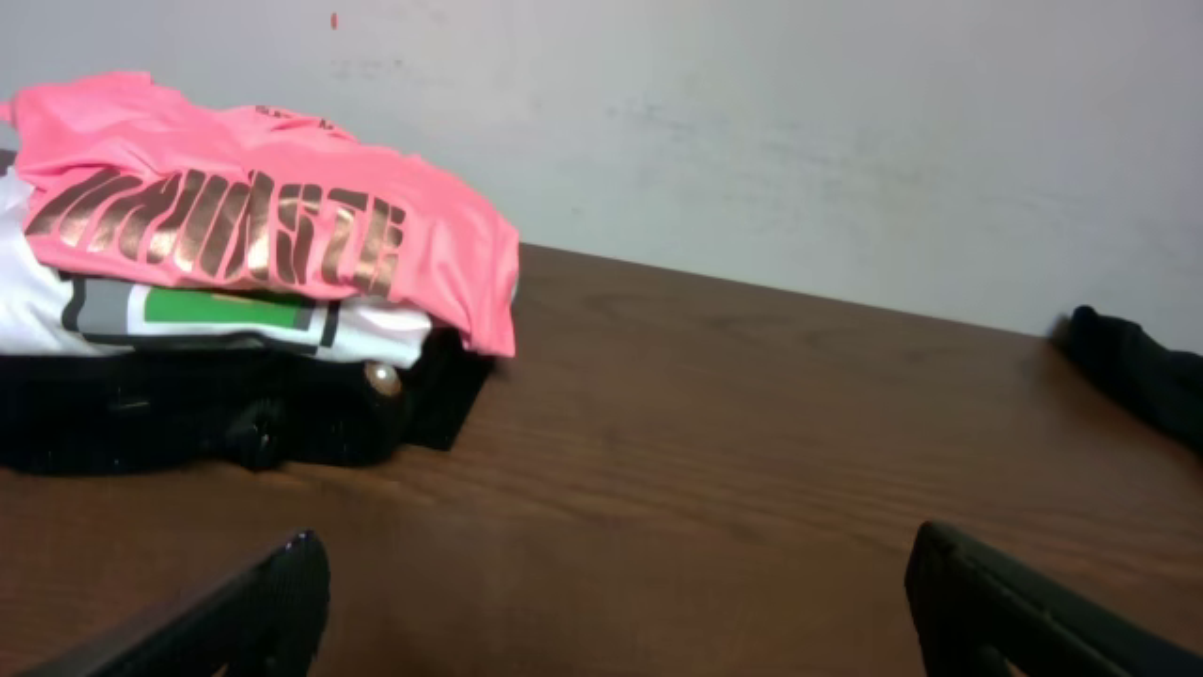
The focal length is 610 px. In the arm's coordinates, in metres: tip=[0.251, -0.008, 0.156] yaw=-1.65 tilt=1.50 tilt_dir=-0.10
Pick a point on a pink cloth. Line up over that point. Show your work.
Pink cloth: at (235, 198)
Where the gripper would land: below the picture
Error right in the picture ~ -0.171 m
Error up in the picture ~ 0.225 m
Picture right, in the arm's axes = (cos(yaw), sin(yaw)) = (cos(-1.65), sin(-1.65)) = (-0.079, -0.997)
Picture up, in the arm's axes = (-sin(yaw), cos(yaw)) = (0.997, -0.079)
Move = error right * picture right + error up * picture up = -0.171 * (-0.079, -0.997) + 0.225 * (0.997, -0.079) = (0.238, 0.153) m
Goal = tip + move = (0.251, -0.008) + (0.238, 0.153) = (0.489, 0.145) m
Distance to move = sqrt(0.238**2 + 0.153**2) = 0.283 m
Lined up to begin with (within 0.02 m)? 0.283 >= 0.02, so no
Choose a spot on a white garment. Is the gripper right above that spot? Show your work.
White garment: at (78, 316)
Where the gripper would land: below the picture
Error right in the picture ~ -0.212 m
Error up in the picture ~ 0.168 m
Picture right, in the arm's axes = (cos(yaw), sin(yaw)) = (cos(-1.65), sin(-1.65)) = (-0.079, -0.997)
Picture up, in the arm's axes = (-sin(yaw), cos(yaw)) = (0.997, -0.079)
Move = error right * picture right + error up * picture up = -0.212 * (-0.079, -0.997) + 0.168 * (0.997, -0.079) = (0.184, 0.198) m
Goal = tip + move = (0.251, -0.008) + (0.184, 0.198) = (0.435, 0.190) m
Distance to move = sqrt(0.184**2 + 0.198**2) = 0.270 m
Lined up (within 0.02 m)? 0.270 >= 0.02, so no
